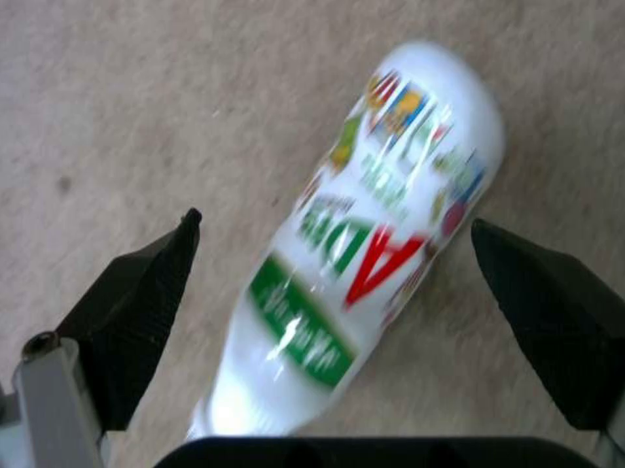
The segment joining the white plastic bottle at x=364, y=248 and point x=341, y=359 has a length of 3.0 centimetres.
The white plastic bottle at x=364, y=248 sits 10.8 centimetres from the camera.
Along the camera's viewing axis, point x=539, y=359 is 8.7 centimetres out.
Relative to the camera, point x=500, y=37 sits at a depth of 13.9 centimetres.
distance from point x=414, y=246 to point x=135, y=151 is roughly 19.3 centimetres
